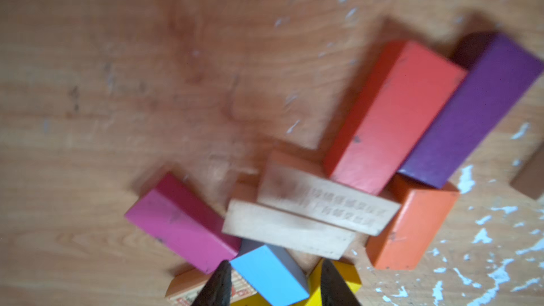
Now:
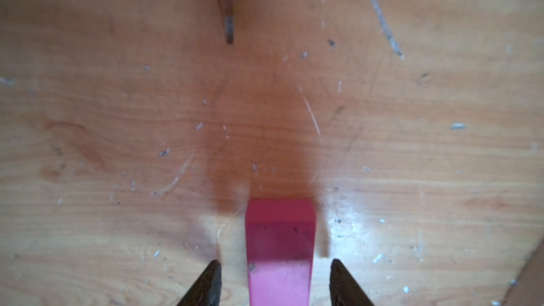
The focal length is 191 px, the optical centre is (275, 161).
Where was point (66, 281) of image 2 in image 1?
out of view
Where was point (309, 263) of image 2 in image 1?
moved
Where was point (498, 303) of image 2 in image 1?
out of view
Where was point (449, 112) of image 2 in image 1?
out of view
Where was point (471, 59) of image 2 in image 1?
out of view
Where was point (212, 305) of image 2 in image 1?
on the gripper
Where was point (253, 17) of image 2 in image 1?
out of view
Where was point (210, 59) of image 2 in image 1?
out of view
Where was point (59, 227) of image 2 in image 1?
out of view
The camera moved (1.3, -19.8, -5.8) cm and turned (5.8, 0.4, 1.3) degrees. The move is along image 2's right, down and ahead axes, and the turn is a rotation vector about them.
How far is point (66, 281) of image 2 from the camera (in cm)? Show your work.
Same point in image 1: out of view, so can't triangulate
Estimated depth ≈ 10.0 cm
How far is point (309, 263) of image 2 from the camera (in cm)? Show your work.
Same point in image 1: it moved, so can't triangulate
Estimated depth ≈ 8.2 cm
